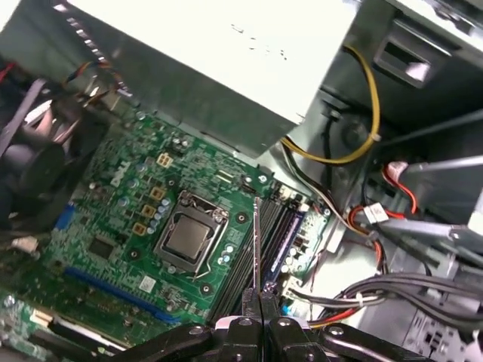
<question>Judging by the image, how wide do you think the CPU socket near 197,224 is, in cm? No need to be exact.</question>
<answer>5</answer>
